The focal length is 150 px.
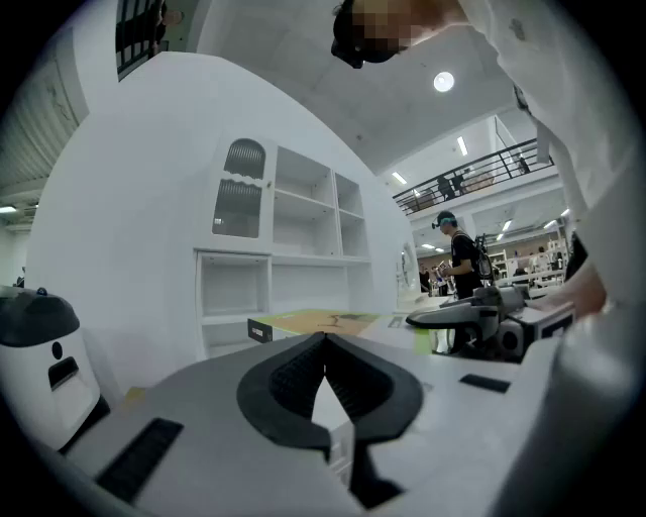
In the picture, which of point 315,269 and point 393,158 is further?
point 393,158

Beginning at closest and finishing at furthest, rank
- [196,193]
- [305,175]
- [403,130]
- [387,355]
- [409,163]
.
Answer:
1. [387,355]
2. [196,193]
3. [305,175]
4. [403,130]
5. [409,163]

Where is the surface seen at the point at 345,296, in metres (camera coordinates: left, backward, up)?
(-0.180, -1.175, -0.308)

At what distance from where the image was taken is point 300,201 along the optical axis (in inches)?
31.58

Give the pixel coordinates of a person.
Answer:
[460,252]

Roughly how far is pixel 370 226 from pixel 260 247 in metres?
1.30

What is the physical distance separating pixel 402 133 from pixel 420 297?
5.18 m

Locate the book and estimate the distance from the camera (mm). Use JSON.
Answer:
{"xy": [324, 322], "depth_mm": 214}

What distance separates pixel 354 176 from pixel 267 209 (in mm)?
1368

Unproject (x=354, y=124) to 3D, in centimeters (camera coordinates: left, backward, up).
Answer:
(-102.1, -392.6, 426.7)

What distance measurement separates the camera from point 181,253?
0.41 meters

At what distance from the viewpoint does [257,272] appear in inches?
29.44

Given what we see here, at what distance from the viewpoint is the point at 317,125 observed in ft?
4.61

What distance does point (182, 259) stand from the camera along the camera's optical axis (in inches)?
16.24

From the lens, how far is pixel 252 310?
28.31 inches

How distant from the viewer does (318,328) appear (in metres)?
0.18

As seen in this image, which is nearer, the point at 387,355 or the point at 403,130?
the point at 387,355

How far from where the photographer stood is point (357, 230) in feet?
3.69

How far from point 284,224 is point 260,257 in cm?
41.5
